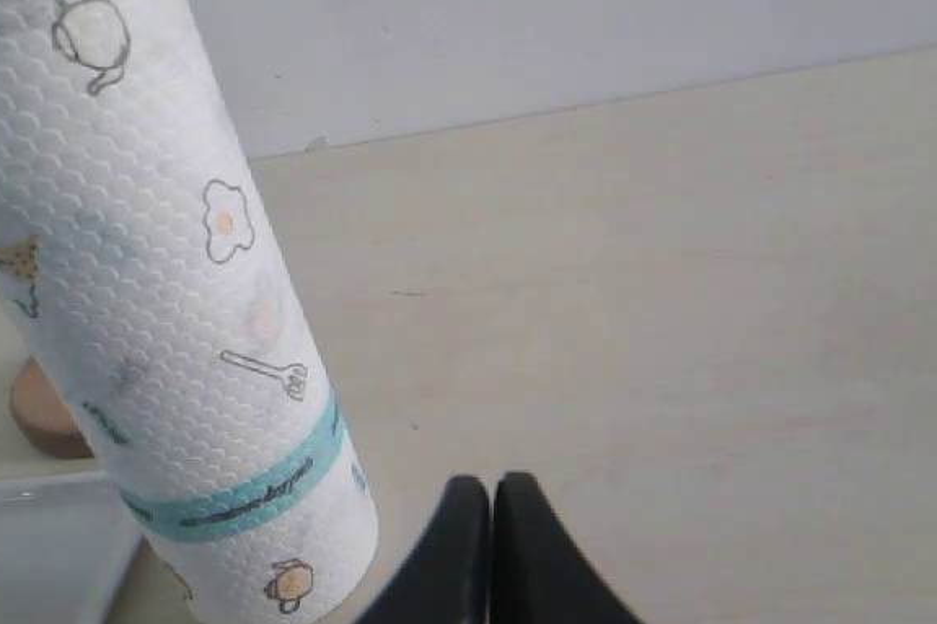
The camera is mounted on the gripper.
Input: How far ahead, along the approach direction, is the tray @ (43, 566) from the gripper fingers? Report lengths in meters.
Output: about 0.202 meters
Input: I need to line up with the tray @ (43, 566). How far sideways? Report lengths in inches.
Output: 7.9 inches left
